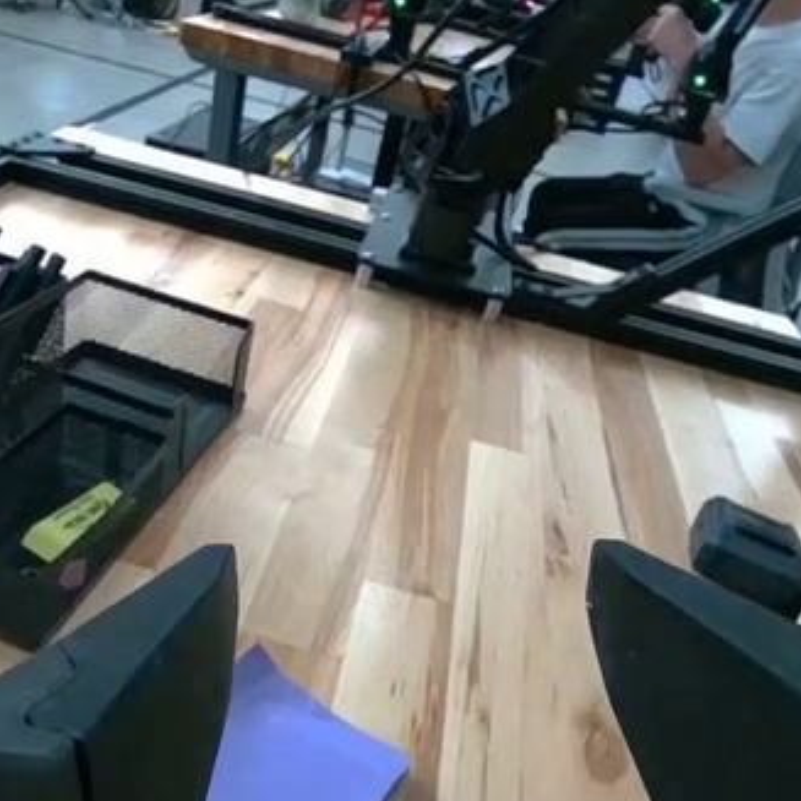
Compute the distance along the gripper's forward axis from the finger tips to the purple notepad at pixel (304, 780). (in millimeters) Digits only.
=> 127
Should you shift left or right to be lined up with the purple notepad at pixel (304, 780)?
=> left
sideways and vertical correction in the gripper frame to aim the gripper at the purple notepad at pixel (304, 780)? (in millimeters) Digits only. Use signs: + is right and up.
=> -29, -153
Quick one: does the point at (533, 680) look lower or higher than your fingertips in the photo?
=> Lower
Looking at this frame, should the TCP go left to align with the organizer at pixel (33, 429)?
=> Yes
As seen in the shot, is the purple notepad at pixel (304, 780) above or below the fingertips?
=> Below
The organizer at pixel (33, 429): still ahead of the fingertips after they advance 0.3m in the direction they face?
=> No
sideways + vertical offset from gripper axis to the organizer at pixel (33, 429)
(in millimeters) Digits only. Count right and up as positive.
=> -151, -56
